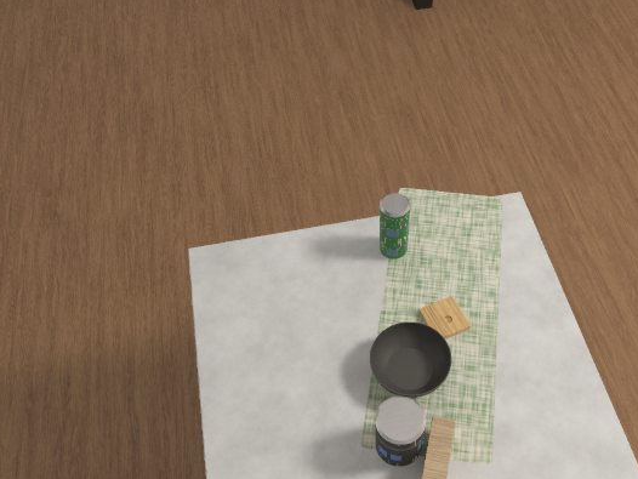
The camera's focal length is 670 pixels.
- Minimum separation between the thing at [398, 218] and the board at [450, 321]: 117 mm
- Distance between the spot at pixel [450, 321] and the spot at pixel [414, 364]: 105 mm
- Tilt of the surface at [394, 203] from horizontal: 0 degrees
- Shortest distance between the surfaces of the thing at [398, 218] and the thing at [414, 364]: 160 mm
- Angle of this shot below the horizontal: 53 degrees
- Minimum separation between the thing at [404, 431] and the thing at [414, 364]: 26 mm
